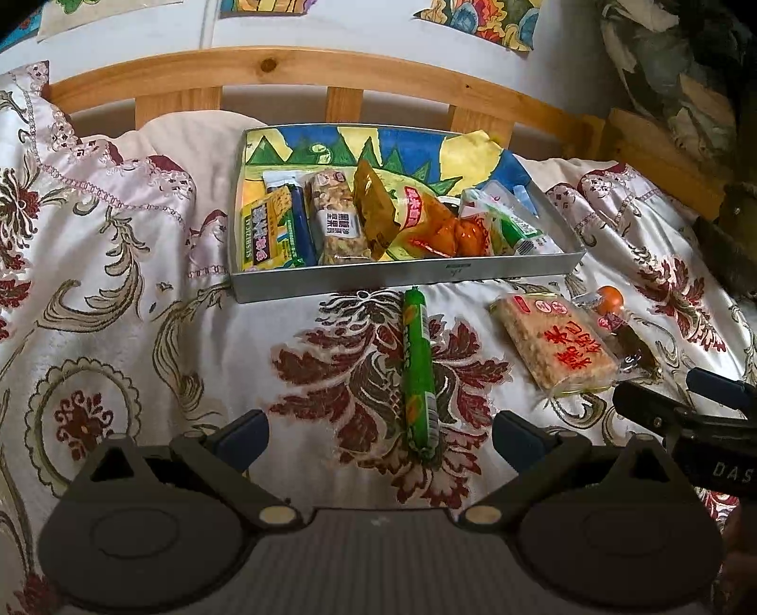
**Question:** Which has the larger depth value, the small orange near [609, 299] or the wooden bed rail near [302, 70]?
**Answer:** Out of the small orange near [609, 299] and the wooden bed rail near [302, 70], the one further from the camera is the wooden bed rail.

**Question:** distance from camera to the dark wrapped snack near [632, 347]? In mm, please.
**Answer:** From the lens, the dark wrapped snack near [632, 347] is about 239 millimeters away.

**Question:** Tell me the width of the green sausage stick near [417, 369] in the real world. In mm, please.
**Answer:** The span of the green sausage stick near [417, 369] from edge to edge is 19 millimeters.

**Question:** Hey, which is nearer the camera, the grey tray near [407, 278] or the patterned bedspread near [118, 283]?
**Answer:** Of the two, the grey tray near [407, 278] and the patterned bedspread near [118, 283], the one nearest the camera is the patterned bedspread.

